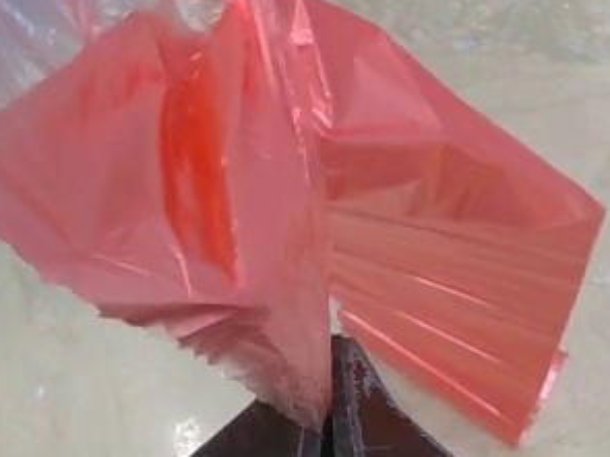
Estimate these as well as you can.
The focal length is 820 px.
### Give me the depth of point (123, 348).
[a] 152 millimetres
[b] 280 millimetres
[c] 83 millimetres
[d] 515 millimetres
[d]

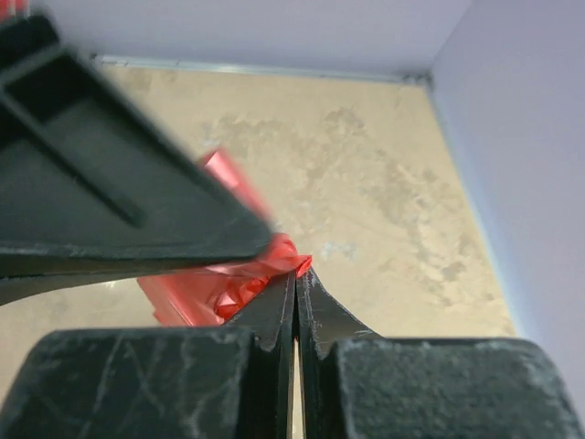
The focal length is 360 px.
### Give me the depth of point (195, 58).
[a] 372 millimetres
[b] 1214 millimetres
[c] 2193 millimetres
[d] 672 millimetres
[d]

